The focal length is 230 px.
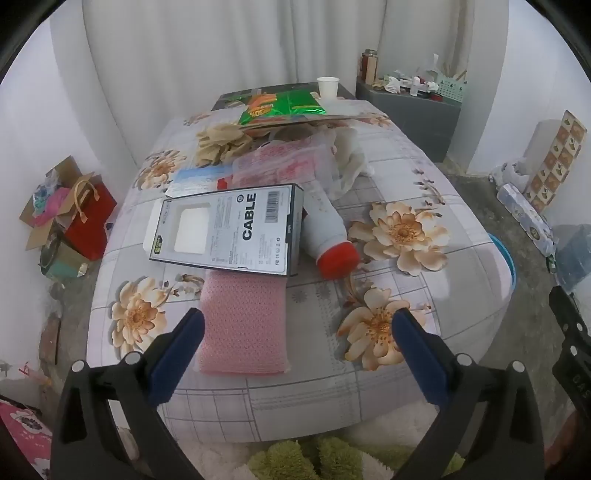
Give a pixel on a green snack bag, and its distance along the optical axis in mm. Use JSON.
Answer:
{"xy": [284, 105], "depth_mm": 359}

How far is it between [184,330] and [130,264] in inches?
9.91

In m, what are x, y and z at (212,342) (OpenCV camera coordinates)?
(-0.071, 0.082, 0.176)

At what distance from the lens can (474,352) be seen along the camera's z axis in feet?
0.542

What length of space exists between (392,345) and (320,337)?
0.231 feet

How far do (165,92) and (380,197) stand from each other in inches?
44.19

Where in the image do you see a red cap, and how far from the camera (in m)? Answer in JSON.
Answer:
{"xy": [338, 261], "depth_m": 0.201}

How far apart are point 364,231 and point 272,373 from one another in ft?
0.611

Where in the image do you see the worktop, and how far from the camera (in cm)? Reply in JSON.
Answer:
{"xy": [424, 184], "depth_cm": 30.3}

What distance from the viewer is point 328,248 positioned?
0.675 ft

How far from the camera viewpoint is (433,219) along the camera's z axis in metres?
0.262

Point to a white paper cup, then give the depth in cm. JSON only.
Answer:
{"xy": [328, 86], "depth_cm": 59.4}

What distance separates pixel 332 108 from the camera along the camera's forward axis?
1.606 feet

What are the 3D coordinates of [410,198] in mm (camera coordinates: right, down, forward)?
(164, -71, 288)

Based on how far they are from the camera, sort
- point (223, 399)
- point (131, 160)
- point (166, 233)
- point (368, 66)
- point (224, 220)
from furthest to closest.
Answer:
point (131, 160)
point (368, 66)
point (166, 233)
point (224, 220)
point (223, 399)

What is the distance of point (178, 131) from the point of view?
0.499 metres

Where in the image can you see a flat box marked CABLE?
(229, 230)

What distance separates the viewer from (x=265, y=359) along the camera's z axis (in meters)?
0.167

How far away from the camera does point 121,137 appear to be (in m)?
0.902

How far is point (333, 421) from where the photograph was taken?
158 millimetres

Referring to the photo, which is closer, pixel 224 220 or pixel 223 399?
pixel 223 399

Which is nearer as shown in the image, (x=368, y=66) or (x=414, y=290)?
(x=414, y=290)

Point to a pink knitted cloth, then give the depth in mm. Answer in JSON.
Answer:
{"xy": [242, 325], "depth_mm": 183}
